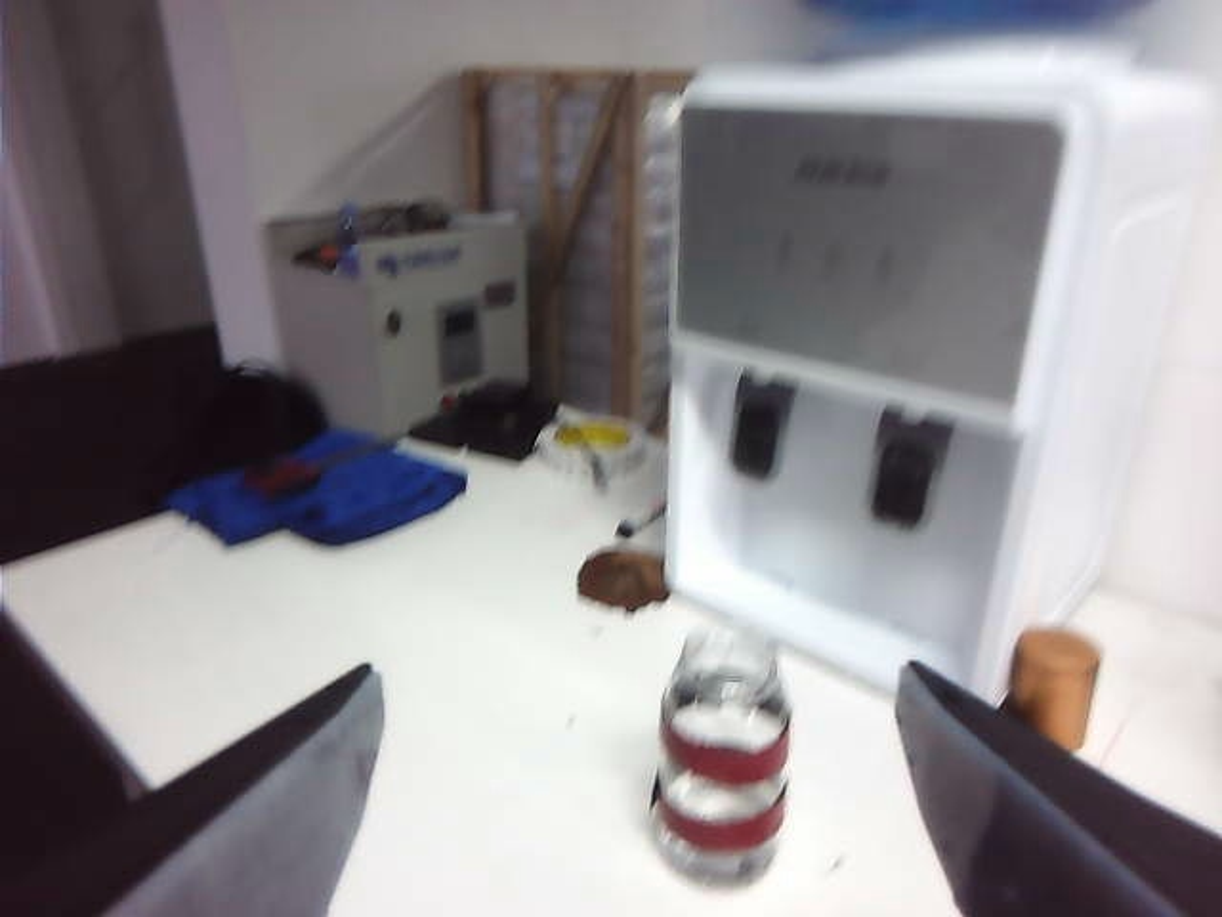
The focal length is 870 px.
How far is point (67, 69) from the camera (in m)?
3.604
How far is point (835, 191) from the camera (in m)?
0.481
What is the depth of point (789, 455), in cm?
61.7
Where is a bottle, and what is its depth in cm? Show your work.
Pixel: (718, 788)
Edge pixels: (710, 880), (735, 635)
Size in pixels = √((735 − 710)² + (880 − 635)²) = 246 px
Actual size ≈ 12.5 cm
Depth = focal length × actual size / size in pixels = 870 × 12.5 / 246 = 44.2 cm
